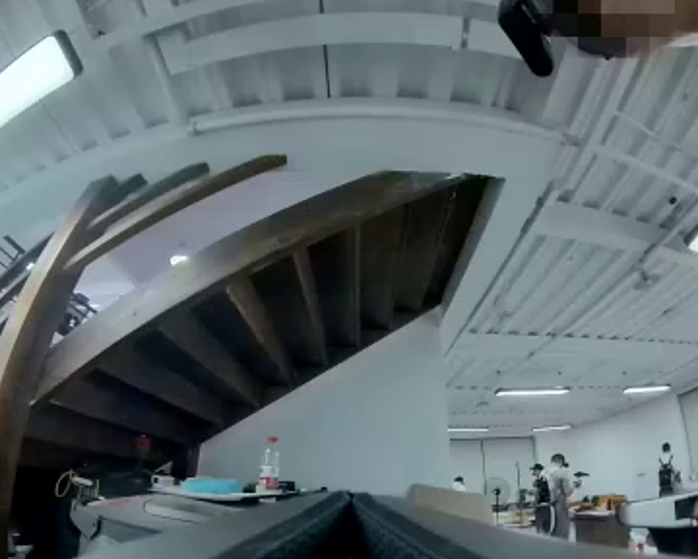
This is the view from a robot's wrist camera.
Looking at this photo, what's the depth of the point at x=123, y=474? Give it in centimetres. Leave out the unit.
94.0
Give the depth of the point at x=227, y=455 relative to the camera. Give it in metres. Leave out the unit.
1.617
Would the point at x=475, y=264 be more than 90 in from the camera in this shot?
No.
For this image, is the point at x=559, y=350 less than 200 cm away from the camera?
No.
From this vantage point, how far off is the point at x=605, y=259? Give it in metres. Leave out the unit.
1.861
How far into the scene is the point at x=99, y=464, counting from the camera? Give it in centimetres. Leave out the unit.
103.8
